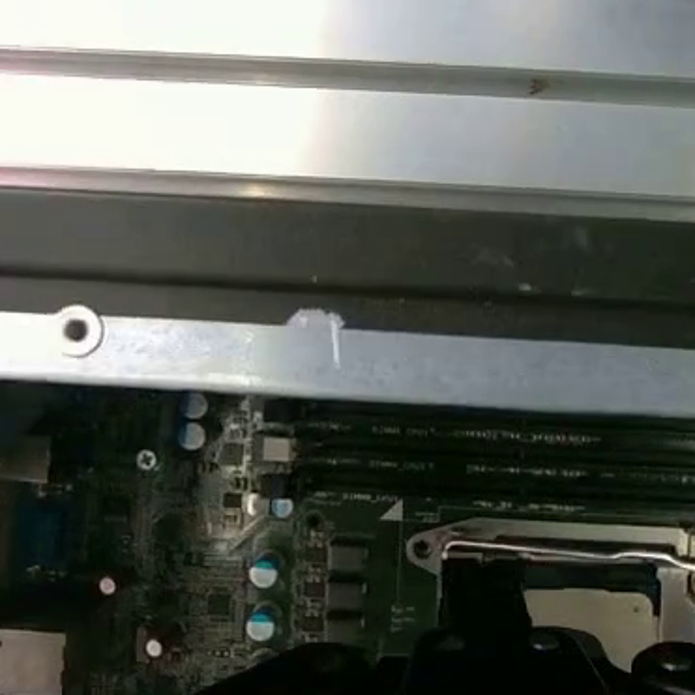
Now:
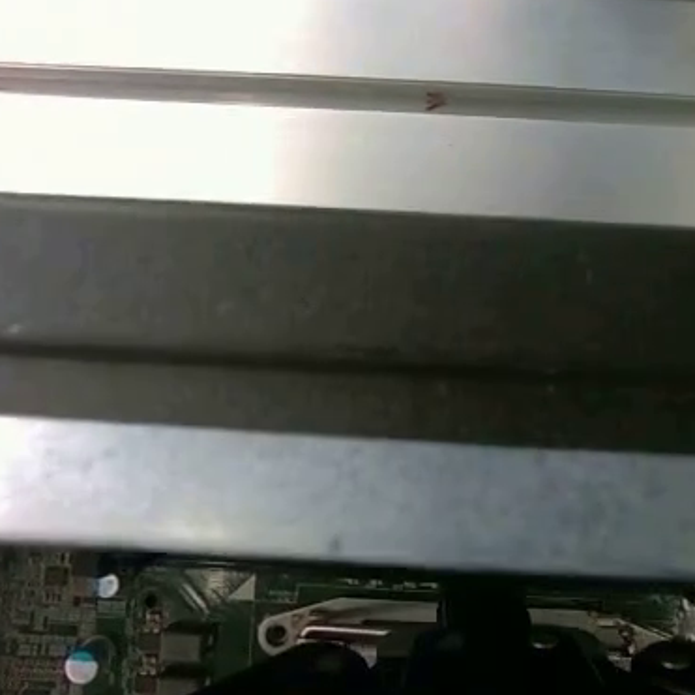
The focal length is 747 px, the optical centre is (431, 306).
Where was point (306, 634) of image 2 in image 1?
[448, 547]
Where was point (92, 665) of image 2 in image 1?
[272, 573]
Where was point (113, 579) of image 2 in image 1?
[288, 502]
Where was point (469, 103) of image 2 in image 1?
[570, 89]
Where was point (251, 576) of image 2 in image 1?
[399, 500]
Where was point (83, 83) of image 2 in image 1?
[227, 70]
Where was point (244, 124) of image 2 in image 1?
[373, 108]
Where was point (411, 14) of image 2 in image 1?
[520, 7]
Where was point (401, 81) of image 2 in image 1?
[512, 69]
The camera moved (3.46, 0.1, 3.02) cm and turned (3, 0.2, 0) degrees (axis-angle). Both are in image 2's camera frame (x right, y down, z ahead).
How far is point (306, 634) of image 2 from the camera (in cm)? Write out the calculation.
Same point in image 1: (448, 547)
Lens distortion: small
Corrected for the turn = (448, 547) rotated by (-3, -0.2, 0) degrees = (446, 591)
Shift in x = 446 − 306 = 140 px
Pixels from centre = 446 − 431 = 15 px
Depth = (focal length × move right − pixels from centre × move ahead) / shift = (747 × 3.46 − 15 × 3.02) / 140 = (2584.62 − 45.3) / 140 = 2539.32 / 140 = 18.1 cm
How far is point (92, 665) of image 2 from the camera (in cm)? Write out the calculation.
Same point in image 1: (272, 573)
Lens distortion: small
Corrected for the turn = (272, 573) rotated by (-3, -0.2, 0) degrees = (266, 618)
Shift in x = 266 − 92 = 174 px
Pixels from centre = 266 − 431 = -165 px
Depth = (focal length × move right − pixels from centre × move ahead) / shift = (747 × 3.46 − (-165) × 3.02) / 174 = (2584.62 − (-498.3)) / 174 = 3082.92 / 174 = 17.7 cm
